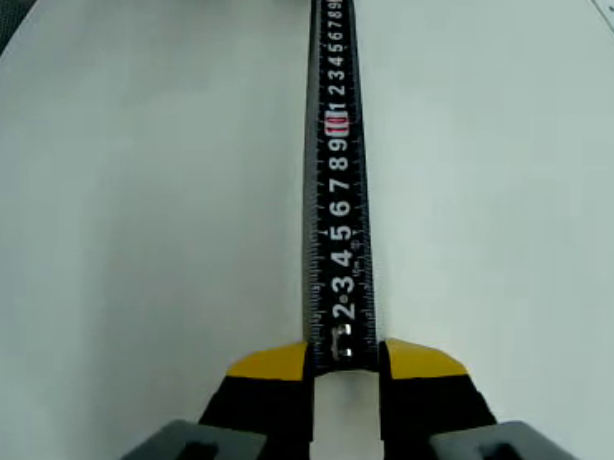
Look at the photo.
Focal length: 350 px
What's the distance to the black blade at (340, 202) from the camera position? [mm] 136 mm
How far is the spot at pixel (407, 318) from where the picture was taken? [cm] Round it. 14 cm
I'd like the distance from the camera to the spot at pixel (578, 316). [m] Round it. 0.13 m
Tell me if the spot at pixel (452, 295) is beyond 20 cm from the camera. no
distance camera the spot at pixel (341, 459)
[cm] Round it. 12 cm
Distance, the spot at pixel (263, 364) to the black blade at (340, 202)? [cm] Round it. 7 cm
